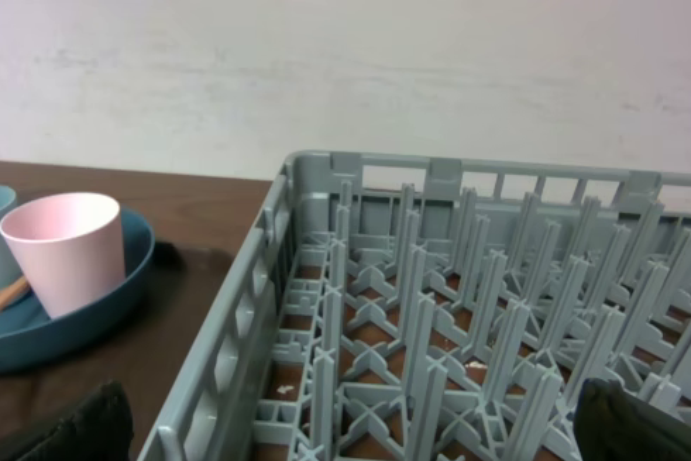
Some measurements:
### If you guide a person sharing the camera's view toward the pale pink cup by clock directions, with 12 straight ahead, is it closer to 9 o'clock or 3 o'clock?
9 o'clock

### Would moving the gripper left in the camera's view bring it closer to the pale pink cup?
Yes

